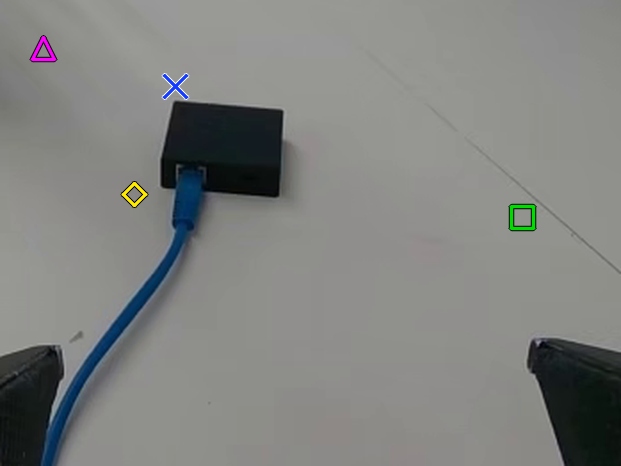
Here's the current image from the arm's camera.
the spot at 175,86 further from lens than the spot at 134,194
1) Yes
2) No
1
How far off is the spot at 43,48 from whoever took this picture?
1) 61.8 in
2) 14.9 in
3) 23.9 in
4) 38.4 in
2
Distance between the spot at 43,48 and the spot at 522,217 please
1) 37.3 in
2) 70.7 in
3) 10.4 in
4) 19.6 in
3
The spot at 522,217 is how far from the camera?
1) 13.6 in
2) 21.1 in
1
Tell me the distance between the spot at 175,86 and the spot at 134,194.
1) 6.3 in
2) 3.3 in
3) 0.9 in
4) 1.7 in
2
